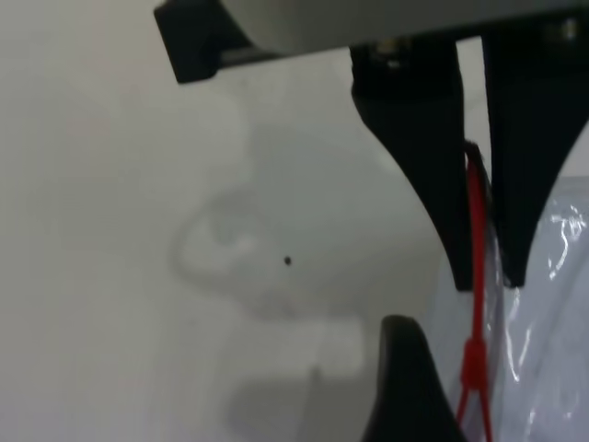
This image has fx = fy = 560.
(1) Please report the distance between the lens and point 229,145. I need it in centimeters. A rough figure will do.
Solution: Point 229,145 sits about 33 cm away.
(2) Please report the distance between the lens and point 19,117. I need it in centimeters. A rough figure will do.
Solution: Point 19,117 sits about 34 cm away.
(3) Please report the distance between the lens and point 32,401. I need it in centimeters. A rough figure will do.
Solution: Point 32,401 sits about 29 cm away.
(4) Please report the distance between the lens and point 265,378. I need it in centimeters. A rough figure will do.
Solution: Point 265,378 sits about 29 cm away.
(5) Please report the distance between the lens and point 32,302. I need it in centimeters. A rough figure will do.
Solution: Point 32,302 sits about 30 cm away.
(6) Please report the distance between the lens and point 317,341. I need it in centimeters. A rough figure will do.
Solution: Point 317,341 sits about 30 cm away.
